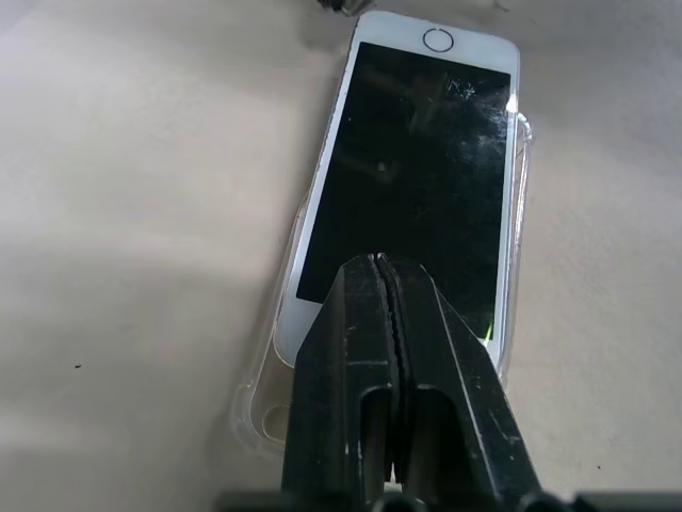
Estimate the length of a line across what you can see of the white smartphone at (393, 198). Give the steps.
Physical size ≈ 5.5 cm
Opposite edges: (314, 183), (509, 222)
Size in pixels = sqrt((509 - 314)^2 + (222 - 183)^2) = 199 px
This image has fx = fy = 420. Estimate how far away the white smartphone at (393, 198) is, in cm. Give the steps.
Distance = focal length * physical size / size in pixels = 420 * 5.5 / 199 = 11.6 cm
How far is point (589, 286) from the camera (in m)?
0.112
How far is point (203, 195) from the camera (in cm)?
11.5
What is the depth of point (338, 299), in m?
0.080
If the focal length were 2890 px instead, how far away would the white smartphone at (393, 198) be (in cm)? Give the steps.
Distance = focal length * physical size / size in pixels = 2890 * 5.5 / 199 = 79.9 cm
